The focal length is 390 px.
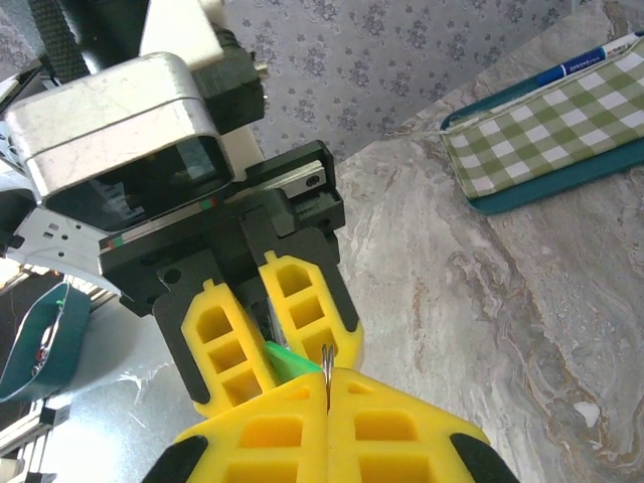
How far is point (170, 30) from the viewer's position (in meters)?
0.10

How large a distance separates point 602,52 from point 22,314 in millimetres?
1391

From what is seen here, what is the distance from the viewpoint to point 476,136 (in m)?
0.60

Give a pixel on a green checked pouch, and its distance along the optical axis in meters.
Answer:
(548, 141), 0.529 meters

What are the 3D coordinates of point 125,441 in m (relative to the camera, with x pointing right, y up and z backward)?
(-0.318, -0.320, -0.625)

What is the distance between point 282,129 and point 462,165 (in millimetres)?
334

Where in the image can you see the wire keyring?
[325, 357]

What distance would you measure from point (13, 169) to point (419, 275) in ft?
1.44

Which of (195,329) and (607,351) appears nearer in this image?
(195,329)

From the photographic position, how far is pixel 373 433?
73 millimetres

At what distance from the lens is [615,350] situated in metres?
0.38

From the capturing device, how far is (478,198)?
21.08 inches

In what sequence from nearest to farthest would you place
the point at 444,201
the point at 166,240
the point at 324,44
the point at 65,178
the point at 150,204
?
the point at 65,178, the point at 150,204, the point at 166,240, the point at 444,201, the point at 324,44

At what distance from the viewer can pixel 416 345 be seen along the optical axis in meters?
0.48

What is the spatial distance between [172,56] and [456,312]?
0.45 meters

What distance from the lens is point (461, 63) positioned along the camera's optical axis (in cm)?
73.4

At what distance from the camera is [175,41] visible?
9.6 cm

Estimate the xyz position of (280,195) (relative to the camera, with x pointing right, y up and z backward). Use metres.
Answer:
(-0.016, 0.017, -0.146)

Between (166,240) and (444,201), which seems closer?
(166,240)
